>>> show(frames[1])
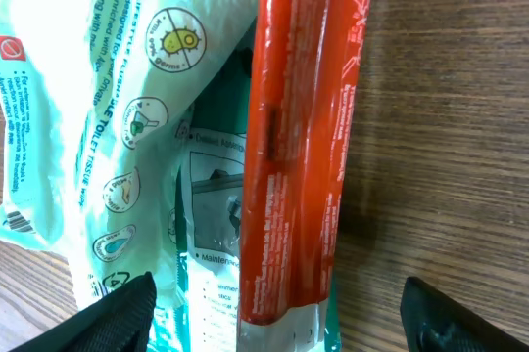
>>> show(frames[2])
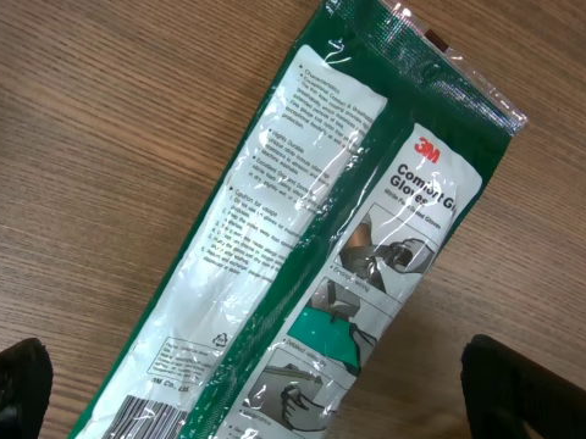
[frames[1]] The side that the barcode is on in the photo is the left.
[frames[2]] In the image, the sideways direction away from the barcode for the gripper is right.
